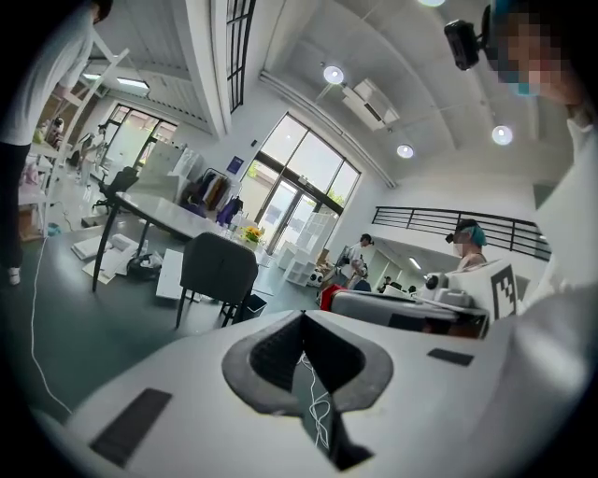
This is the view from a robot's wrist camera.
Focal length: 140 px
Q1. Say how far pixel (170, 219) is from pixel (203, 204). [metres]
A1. About 2.88 m apart.

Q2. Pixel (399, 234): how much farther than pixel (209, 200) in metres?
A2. About 0.96 m further away.

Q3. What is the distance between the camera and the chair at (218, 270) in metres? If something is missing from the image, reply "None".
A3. Somewhere near 0.68 m.

